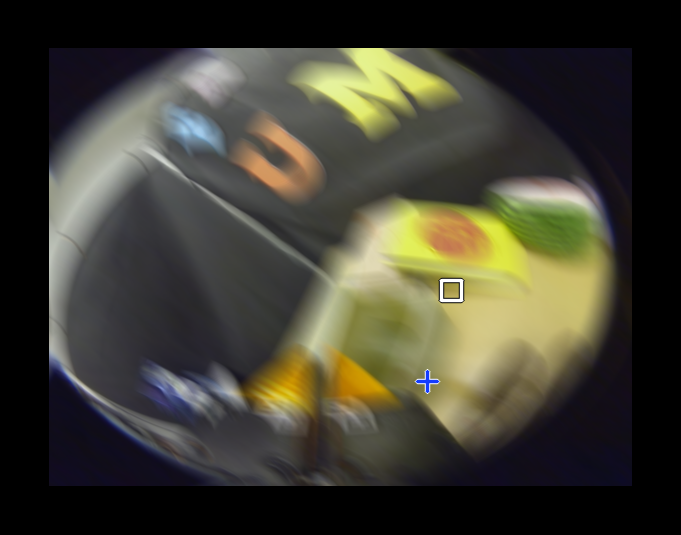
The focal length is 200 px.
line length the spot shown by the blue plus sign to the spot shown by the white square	23.0 centimeters
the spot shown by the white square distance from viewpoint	38.1 centimeters
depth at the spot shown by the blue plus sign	23.4 centimeters
